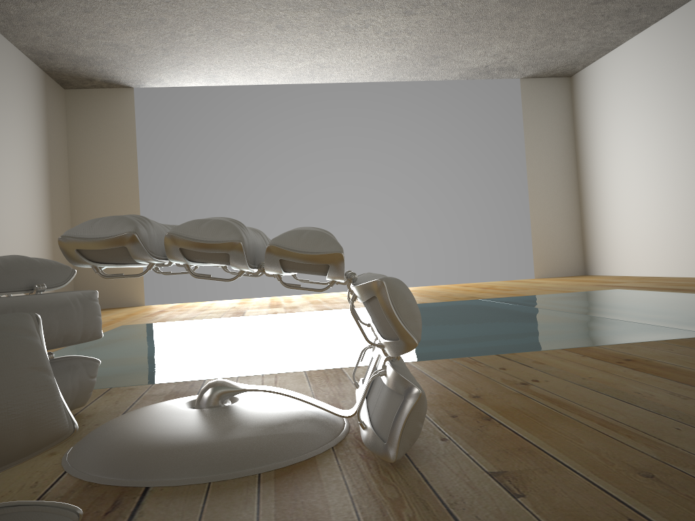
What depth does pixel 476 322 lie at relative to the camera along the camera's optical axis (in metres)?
2.92

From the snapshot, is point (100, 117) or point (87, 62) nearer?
point (87, 62)

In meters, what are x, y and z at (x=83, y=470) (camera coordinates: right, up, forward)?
(-0.44, -0.38, 1.01)

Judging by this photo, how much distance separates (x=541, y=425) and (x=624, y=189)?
19.7 ft

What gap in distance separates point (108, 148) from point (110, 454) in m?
6.27

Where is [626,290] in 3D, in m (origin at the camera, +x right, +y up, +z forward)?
(2.06, -0.35, 4.45)

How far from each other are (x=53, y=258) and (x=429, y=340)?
4891mm

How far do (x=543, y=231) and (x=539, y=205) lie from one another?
324mm

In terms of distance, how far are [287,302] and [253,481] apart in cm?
473

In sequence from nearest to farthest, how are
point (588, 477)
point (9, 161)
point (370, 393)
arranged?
point (588, 477), point (370, 393), point (9, 161)

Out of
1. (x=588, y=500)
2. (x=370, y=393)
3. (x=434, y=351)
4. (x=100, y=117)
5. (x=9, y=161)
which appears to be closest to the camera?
(x=588, y=500)

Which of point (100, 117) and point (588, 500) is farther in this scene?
point (100, 117)

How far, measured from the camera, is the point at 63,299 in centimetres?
137

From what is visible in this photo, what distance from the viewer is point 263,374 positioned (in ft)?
6.10

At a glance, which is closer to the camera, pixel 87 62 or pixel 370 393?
pixel 370 393

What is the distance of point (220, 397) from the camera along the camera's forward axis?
1.18m

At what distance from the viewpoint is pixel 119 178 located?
6.70 meters

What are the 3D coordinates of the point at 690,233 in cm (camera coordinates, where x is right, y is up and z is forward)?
(313, 9, 548)

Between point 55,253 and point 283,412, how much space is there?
5.71 metres

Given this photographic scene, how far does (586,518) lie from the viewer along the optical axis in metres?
0.73

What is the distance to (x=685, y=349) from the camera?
1829 mm

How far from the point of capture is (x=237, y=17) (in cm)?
507

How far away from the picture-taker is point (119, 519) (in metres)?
0.82
